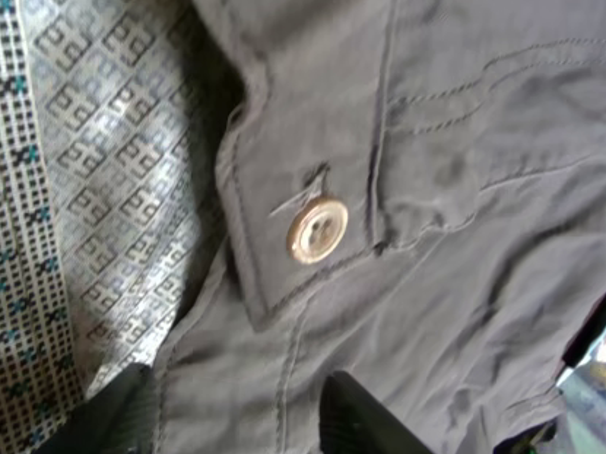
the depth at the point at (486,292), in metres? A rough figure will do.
Approximately 0.20 m
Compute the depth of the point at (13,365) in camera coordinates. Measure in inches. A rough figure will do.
Approximately 3 in
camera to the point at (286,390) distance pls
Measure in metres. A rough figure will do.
Approximately 0.13 m
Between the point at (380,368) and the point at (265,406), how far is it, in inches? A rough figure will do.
Approximately 2 in
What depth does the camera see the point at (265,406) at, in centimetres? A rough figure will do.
Approximately 13 cm
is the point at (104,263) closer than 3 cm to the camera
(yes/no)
No
